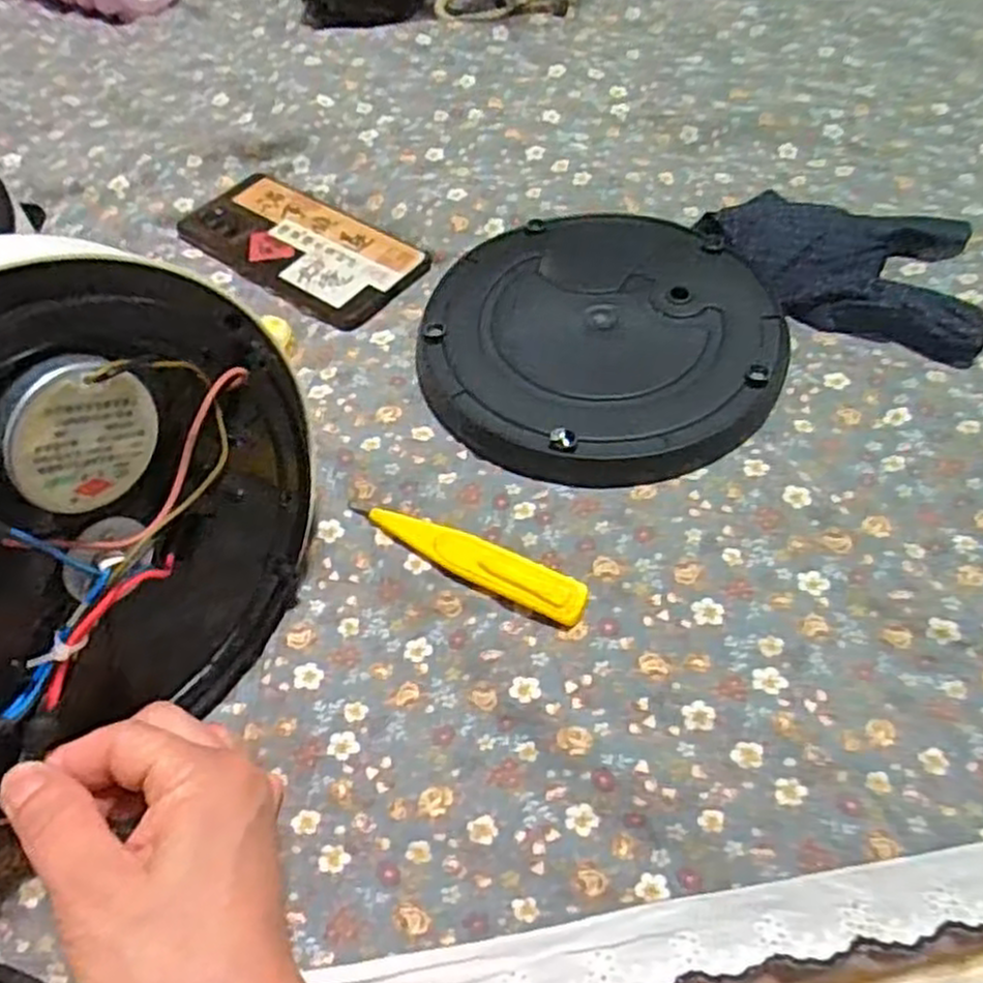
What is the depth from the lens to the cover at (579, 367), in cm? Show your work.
Edge pixels: (415, 351), (790, 351)
True size parallel to the image plane ≈ 20.0 cm
Size in the image = 790 - 415 = 375 px
Focal length ≈ 790 px
Depth = focal length * true size / size in the image = 790 * 20.0 / 375 = 42.1 cm
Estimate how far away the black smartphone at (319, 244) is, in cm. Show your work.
Edge pixels: (206, 203), (395, 297)
True size parallel to the image plane ≈ 13.5 cm
Size in the image = sqrt((395 - 206)^2 + (297 - 203)^2) = 211 px
Depth = focal length * true size / size in the image = 790 * 13.5 / 211 = 50.5 cm
